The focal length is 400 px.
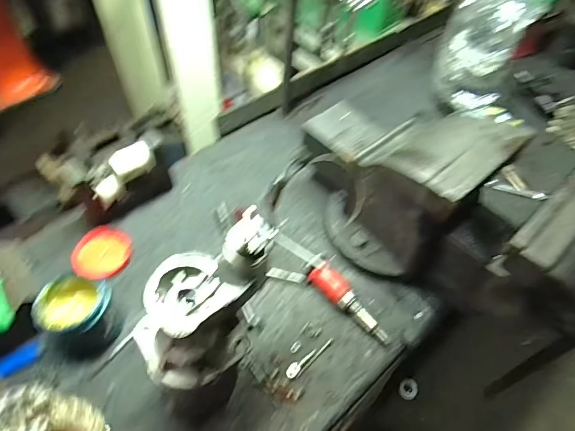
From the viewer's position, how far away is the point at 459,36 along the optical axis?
919 millimetres

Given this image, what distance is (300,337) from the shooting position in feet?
2.17

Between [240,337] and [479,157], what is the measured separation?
39.8 centimetres

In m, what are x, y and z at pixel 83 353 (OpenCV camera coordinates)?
(-0.309, 0.211, 0.632)

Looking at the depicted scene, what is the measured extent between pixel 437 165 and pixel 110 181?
1.757ft

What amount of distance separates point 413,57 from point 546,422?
1.40 metres

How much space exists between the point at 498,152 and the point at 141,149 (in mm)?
573

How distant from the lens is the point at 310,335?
0.66 metres

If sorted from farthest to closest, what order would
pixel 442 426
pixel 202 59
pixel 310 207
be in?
pixel 442 426
pixel 202 59
pixel 310 207

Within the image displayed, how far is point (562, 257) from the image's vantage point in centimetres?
44.6

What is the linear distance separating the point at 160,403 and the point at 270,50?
1.05 metres

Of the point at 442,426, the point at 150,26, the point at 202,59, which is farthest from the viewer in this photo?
the point at 442,426

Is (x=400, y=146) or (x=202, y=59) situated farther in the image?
(x=202, y=59)

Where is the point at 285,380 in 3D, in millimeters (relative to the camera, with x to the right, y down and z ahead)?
(-2, 255, 622)

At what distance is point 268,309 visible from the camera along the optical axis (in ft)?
2.24

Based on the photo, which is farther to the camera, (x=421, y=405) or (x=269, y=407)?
(x=421, y=405)

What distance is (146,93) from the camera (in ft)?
4.12

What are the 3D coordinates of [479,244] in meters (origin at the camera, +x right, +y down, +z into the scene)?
(0.289, 0.044, 0.593)

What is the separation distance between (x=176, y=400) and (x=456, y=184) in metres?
0.51

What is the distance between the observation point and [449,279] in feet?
2.21

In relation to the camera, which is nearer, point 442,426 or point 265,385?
point 265,385

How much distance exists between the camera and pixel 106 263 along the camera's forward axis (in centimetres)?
72.6

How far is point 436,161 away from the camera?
0.55m
